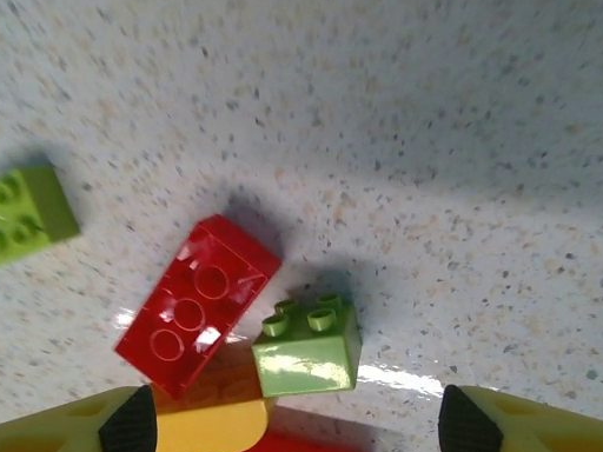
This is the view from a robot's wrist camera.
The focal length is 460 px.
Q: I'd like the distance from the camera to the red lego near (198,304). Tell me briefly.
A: 0.163 metres.
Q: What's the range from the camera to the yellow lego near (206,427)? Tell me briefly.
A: 0.159 metres, roughly.
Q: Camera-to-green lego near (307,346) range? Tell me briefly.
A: Approximately 0.147 metres.
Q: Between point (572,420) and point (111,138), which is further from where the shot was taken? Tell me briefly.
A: That would be point (111,138).
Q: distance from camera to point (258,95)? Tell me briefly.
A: 0.167 metres.
